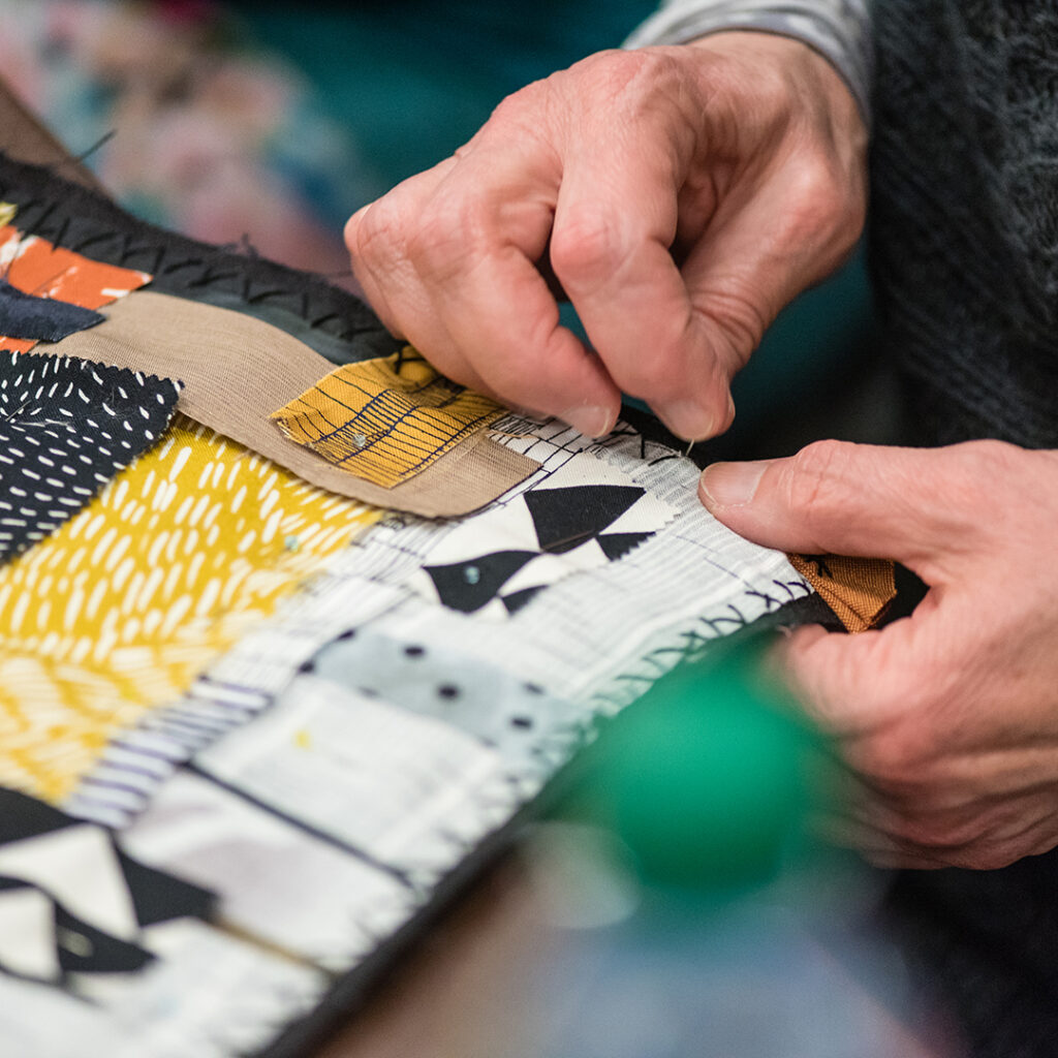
Query: Checking: how far is the tan fabric strip at <265, 384> from the point at <727, 832>? I need it in millimeters. Just the number.
Result: 136
Query: Can you tell how far the tan fabric strip at <265, 384> is from the camera? I need it in millimeters. Just the number.
Result: 326
Query: Find the distance between the black and white triangle print fabric at <542, 537> and the camera. I need it in millimeters. Just the number.
Result: 298
Query: I'm checking: the point at <750, 115> further than 700 mm from the camera? Return a boolean.
Result: False
Query: Please tell me the depth of the point at <727, 832> as seen from the camera. I need it in millimeters. Just the number.
Result: 303
